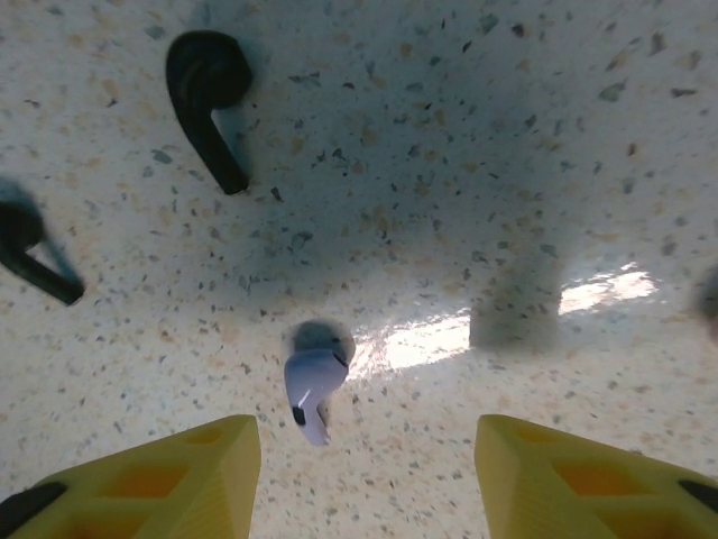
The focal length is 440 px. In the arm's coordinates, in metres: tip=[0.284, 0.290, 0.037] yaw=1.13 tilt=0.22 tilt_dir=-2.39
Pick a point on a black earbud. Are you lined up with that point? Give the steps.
Black earbud: at (208, 73)
Spot straight below the gripper: (385, 369)
Gap right in the image ~ -0.034 m
Gap up in the image ~ 0.071 m
Image right, in the arm's axes = (cos(yaw), sin(yaw)) = (cos(1.13), sin(1.13)) = (0.427, 0.904)
Image up, in the arm's axes = (-sin(yaw), cos(yaw)) = (-0.904, 0.427)
Move = gap right * image right + gap up * image up = -0.034 * (0.427, 0.904) + 0.071 * (-0.904, 0.427) = (-0.079, 0.000) m
Goal = tip + move = (0.284, 0.290) + (-0.079, 0.000) = (0.205, 0.290) m
Distance to move = sqrt((-0.079)**2 + 0.000**2) = 0.079 m
Lined up (within 0.02 m)? 0.079 >= 0.02, so no
